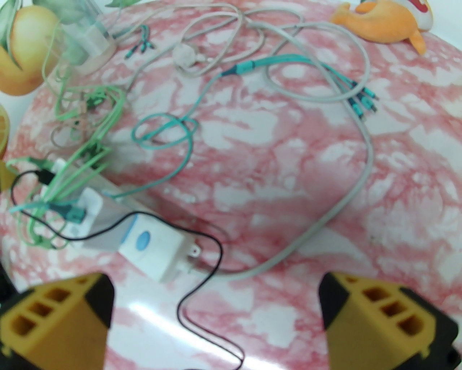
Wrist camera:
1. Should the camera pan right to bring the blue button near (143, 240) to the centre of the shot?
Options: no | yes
no
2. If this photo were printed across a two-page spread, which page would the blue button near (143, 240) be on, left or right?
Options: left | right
left
